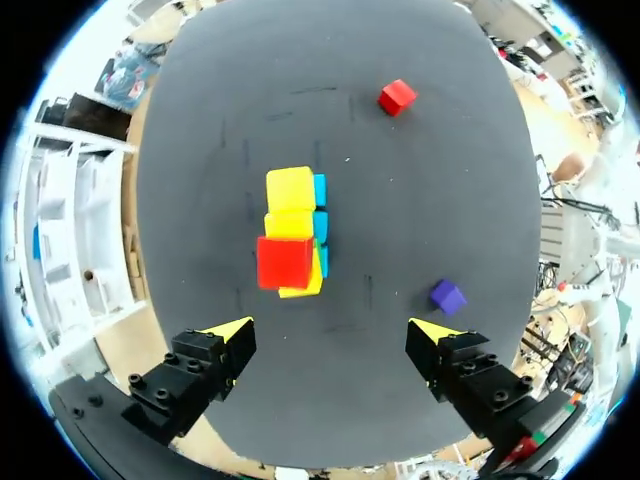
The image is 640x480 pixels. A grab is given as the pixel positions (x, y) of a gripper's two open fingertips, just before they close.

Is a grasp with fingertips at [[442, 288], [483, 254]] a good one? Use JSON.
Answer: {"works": false, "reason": "finger_hits_object"}

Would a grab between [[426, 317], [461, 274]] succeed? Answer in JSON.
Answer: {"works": true}

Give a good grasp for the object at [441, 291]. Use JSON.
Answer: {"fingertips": [[429, 310], [457, 281]]}

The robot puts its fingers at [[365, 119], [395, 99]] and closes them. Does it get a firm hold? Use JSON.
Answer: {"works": false, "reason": "finger_hits_object"}

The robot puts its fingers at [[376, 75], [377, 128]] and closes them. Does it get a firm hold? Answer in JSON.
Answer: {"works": false, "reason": "slips"}

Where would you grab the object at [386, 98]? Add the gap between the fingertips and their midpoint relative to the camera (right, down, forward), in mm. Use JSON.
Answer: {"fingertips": [[376, 88], [409, 118]], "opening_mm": 56, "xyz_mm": [77, -171, 205]}

